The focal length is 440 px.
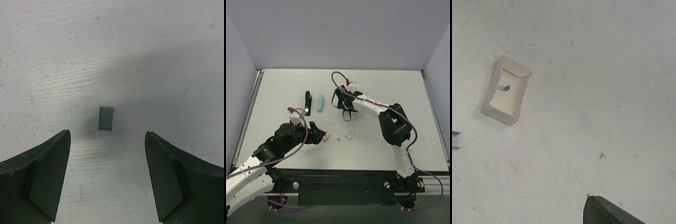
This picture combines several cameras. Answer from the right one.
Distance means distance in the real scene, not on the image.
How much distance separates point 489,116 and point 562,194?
9.6cm

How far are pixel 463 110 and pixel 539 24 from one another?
0.416 ft

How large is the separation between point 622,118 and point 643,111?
0.032 meters

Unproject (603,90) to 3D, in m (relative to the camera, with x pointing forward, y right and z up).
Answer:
(0.462, 0.038, 0.021)

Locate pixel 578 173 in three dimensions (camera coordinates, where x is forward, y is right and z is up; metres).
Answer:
(0.412, 0.012, -0.056)

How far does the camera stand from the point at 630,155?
461 millimetres

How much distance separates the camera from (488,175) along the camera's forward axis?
1.156 feet

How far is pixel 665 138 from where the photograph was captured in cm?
50.0

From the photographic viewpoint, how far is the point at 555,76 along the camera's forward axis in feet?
1.400

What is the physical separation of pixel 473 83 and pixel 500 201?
0.101m

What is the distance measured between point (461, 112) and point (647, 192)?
21.4 cm

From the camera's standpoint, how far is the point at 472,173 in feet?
1.129

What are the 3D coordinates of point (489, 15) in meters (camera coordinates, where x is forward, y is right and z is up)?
(0.398, -0.067, 0.087)

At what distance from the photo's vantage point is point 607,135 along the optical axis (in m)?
0.447

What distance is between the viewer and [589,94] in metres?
0.447

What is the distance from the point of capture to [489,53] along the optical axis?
0.387 m

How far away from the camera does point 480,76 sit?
0.374 metres
